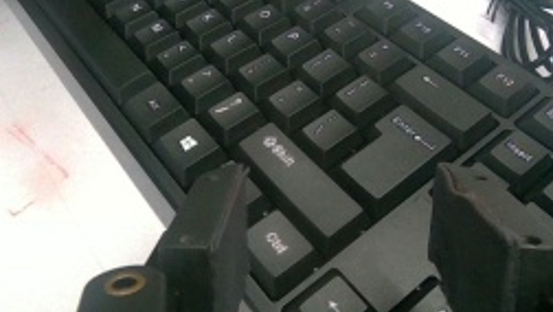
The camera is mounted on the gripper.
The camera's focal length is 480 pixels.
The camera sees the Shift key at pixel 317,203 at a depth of 0.142 m.
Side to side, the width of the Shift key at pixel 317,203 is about 0.018 m.
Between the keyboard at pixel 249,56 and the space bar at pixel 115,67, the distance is 0.052 m.
